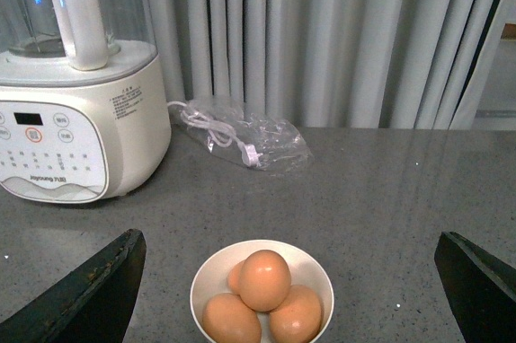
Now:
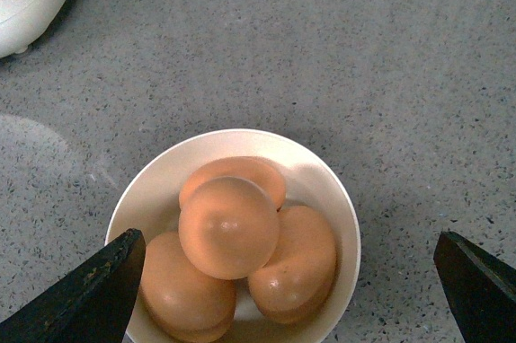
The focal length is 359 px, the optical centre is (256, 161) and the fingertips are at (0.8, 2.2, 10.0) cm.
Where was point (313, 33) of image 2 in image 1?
[308, 200]
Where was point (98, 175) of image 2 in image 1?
[170, 269]
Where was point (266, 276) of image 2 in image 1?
[281, 313]
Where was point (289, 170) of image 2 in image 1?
[294, 267]
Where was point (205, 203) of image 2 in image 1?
[253, 262]
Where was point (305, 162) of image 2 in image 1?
[303, 260]
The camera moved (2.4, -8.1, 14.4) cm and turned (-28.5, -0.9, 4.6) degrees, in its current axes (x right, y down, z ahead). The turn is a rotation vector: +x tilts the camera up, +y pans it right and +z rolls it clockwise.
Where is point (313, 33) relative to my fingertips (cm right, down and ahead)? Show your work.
Same point in image 1: (308, 200)
Lens distortion: small
Corrected for the turn = (308, 200) rotated by (28.5, 0.9, -4.6) degrees = (314, 9)
Disparity in y = 9 − 33 = -24 px
Pixels from centre = 9 − 161 = -152 px
Depth = (focal length × move down − pixels from centre × move ahead) / disparity = (359 × (-8.1) − (-152) × 14.4) / (-24) = (-2907.9 − (-2188.8)) / (-24) = -719.1 / (-24) = 30.0 cm
Right of the camera = (x − centre x) × depth / focal length = (313 − 256) × 30.0 / 359 = 4.8 cm
Down from the camera = (y − centre y) × depth / focal length = (33 − 161) × 30.0 / 359 = -10.7 cm
Offset = (right, down, depth) − fingertips = (4.8, -10.7, 30.0) − (0.8, 2.2, 10.0) = (4.0, -12.9, 20.0) cm
Would closing now pinch that exact spot? no
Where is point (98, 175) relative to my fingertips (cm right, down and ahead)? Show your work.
Same point in image 1: (170, 269)
Lens distortion: small
Corrected for the turn = (170, 269) rotated by (28.5, 0.9, -4.6) degrees = (180, 93)
Disparity in x = 180 − 98 = 82 px
Pixels from centre = 180 − 256 = -76 px
Depth = (focal length × move right − pixels from centre × move ahead) / disparity = (359 × 2.4 − (-76) × 14.4) / 82 = (861.6 − (-1094.4)) / 82 = 1956 / 82 = 23.9 cm
Right of the camera = (x − centre x) × depth / focal length = (98 − 256) × 23.9 / 359 = -10.5 cm
Down from the camera = (y − centre y) × depth / focal length = (175 − 161) × 23.9 / 359 = 0.9 cm
Offset = (right, down, depth) − fingertips = (-10.5, 0.9, 23.9) − (0.8, 2.2, 10.0) = (-11.3, -1.3, 13.9) cm
Would closing now pinch that exact spot? no
